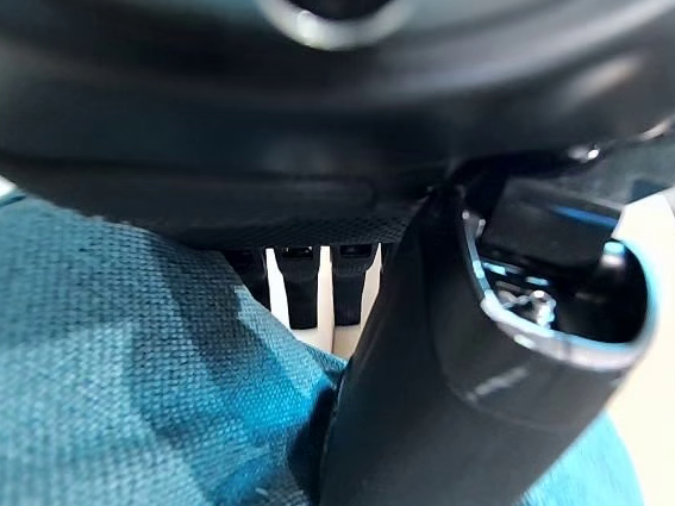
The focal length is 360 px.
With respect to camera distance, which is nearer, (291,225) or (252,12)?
(252,12)

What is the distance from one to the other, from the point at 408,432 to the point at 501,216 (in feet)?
0.13

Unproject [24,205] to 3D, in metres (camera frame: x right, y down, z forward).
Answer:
(-0.065, -0.010, 0.076)

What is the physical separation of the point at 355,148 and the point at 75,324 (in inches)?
2.36

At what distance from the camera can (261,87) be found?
48 millimetres

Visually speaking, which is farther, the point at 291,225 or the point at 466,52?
the point at 291,225

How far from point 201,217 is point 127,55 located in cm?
2.6

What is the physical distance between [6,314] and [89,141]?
3.5 cm

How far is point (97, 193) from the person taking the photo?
0.06 meters

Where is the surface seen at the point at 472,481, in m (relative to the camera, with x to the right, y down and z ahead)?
(0.023, 0.039, 0.059)

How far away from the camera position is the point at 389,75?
48 mm

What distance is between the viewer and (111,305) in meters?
0.07

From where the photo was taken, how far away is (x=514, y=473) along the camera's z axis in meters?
0.06

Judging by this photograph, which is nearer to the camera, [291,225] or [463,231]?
[463,231]

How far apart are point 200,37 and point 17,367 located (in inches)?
2.57

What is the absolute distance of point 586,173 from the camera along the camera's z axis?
0.186 feet

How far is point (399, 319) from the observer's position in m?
0.06

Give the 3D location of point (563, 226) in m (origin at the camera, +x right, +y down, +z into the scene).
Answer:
(0.035, -0.004, 0.057)

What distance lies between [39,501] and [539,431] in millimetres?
82

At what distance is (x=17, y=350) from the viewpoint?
6.4cm

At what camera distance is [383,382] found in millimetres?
63
